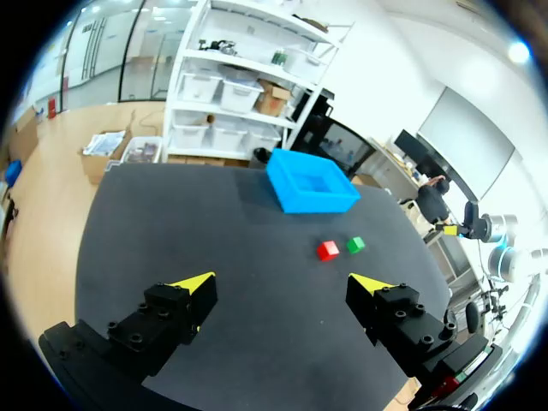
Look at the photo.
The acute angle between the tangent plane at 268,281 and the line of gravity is 90°.
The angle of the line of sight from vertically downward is 49°.
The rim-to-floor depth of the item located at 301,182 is 3 inches.
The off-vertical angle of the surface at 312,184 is 88°.
